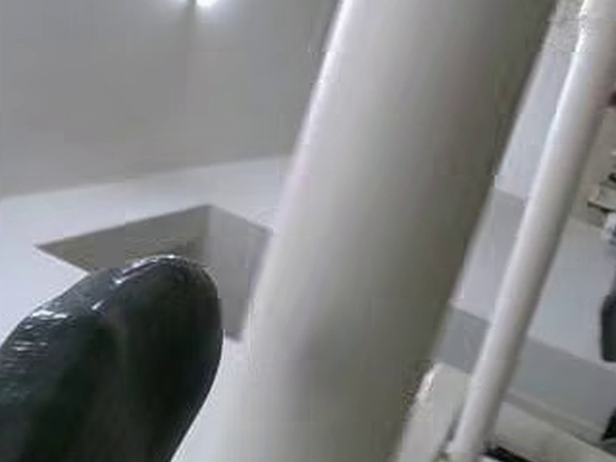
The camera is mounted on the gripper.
Give me the range from the camera to the spot at pixel [74, 299]. Use centimeters. Roughly is fine.
8 cm
How far away does the spot at pixel [0, 397] sit from the point where this was shot (centimeters)? Roughly is fine.
7 cm
Depth reading at the spot at pixel [33, 389] (centimeters)? Roughly is fine.
7 cm
Not the pixel distance, the real one: how far is the spot at pixel [470, 441] from the spot at pixel [33, 389] (centimeters)? Roughly is fine.
75 cm
Estimate the camera's range to the spot at pixel [470, 441]. Use centimeters. Roughly is fine.
77 cm
